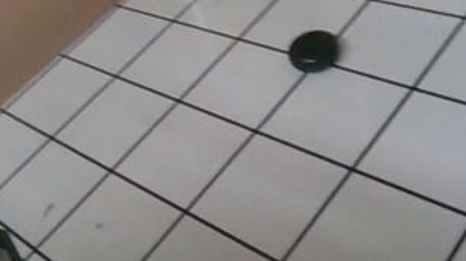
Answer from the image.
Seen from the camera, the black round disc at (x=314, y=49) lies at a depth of 56.7 cm.
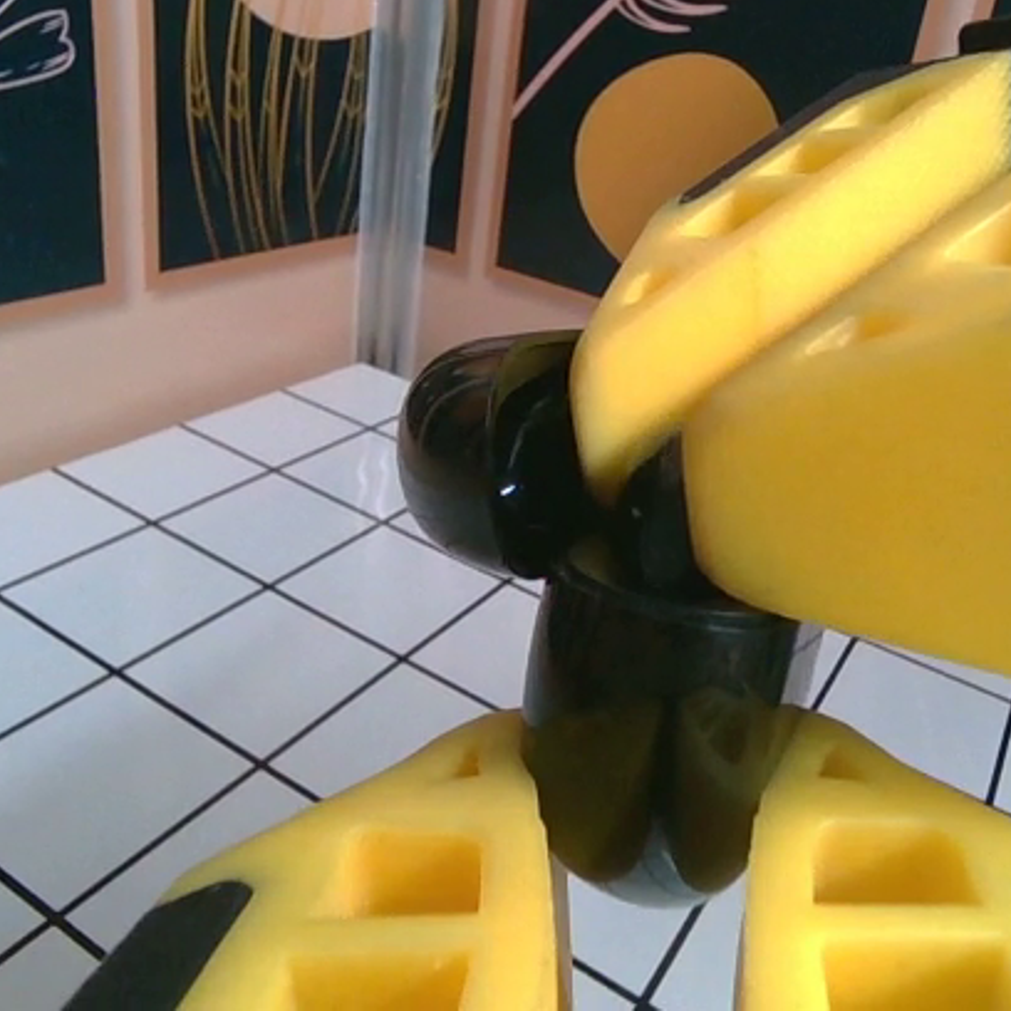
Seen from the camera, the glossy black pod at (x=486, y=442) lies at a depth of 7.3 cm.
